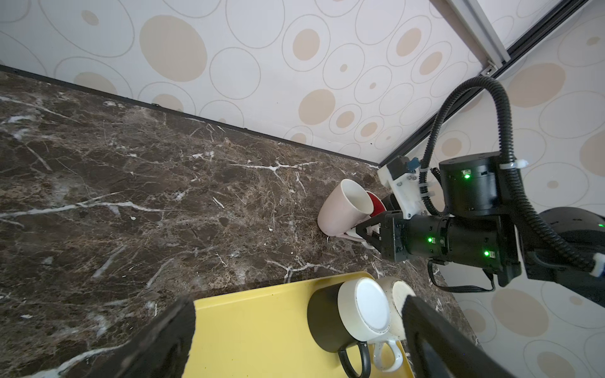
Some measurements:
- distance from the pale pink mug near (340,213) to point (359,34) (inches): 14.2
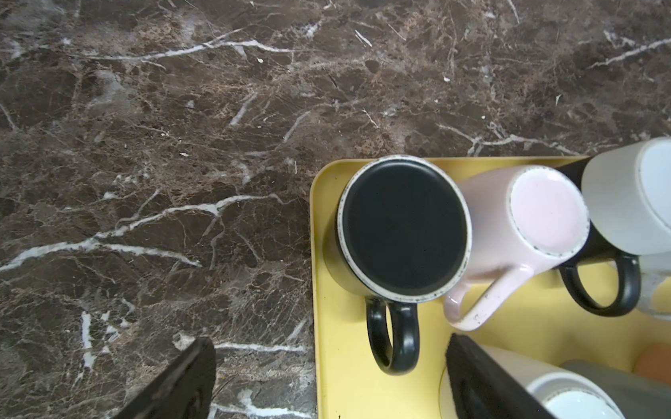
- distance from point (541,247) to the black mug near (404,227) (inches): 3.0
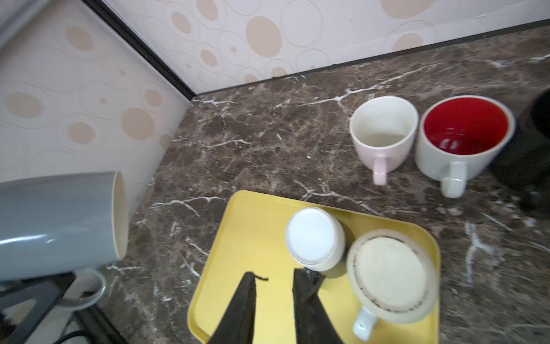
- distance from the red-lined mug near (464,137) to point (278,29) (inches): 17.9
